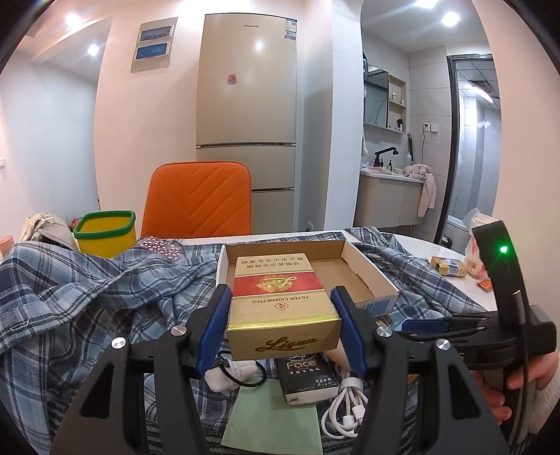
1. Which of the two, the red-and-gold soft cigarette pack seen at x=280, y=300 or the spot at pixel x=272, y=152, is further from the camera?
spot at pixel x=272, y=152
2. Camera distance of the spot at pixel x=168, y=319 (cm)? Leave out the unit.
21.9
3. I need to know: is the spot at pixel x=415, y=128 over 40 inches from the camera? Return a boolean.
true
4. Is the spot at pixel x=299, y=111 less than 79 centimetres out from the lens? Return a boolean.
false
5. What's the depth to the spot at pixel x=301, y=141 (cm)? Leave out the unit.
157.9
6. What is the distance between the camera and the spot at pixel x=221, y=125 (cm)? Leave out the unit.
93.3
